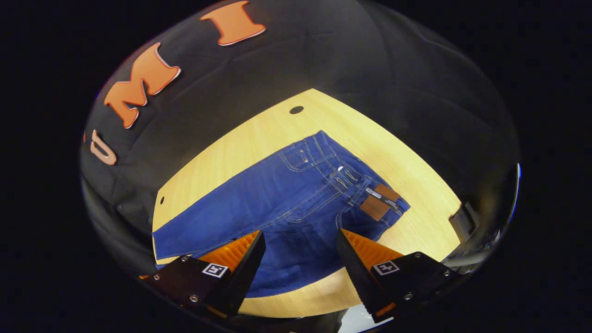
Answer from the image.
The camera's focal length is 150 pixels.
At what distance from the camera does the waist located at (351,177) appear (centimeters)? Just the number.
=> 22.6
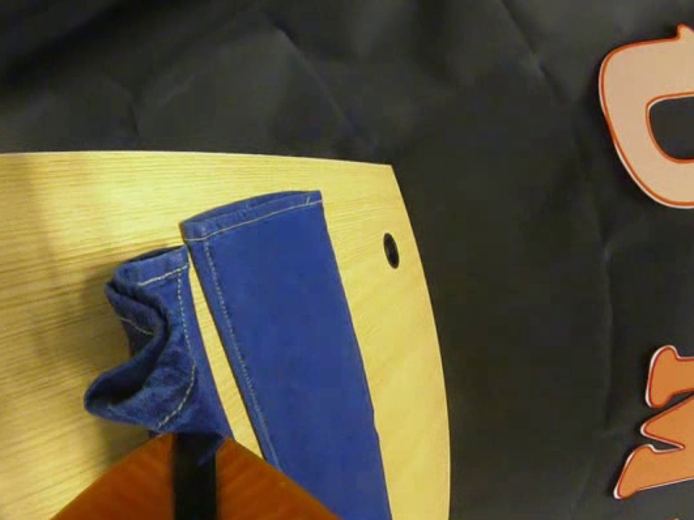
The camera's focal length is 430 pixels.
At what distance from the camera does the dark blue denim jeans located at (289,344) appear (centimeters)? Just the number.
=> 38.8
